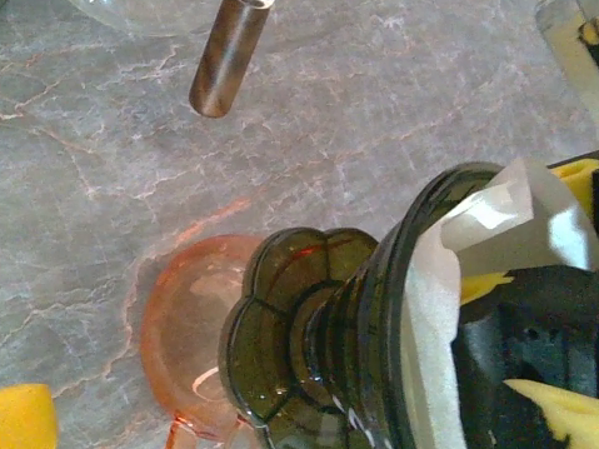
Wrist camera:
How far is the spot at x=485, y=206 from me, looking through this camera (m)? 0.119 m
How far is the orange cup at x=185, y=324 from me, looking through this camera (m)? 0.248 m
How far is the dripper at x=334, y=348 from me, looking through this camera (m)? 0.151 m
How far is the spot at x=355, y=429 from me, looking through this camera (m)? 0.183 m
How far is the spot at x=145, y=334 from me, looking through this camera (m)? 0.236 m
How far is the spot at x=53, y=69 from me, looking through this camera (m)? 0.232 m
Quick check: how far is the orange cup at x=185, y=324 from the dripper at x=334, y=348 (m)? 0.120 m
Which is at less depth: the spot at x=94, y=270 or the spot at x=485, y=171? The spot at x=485, y=171
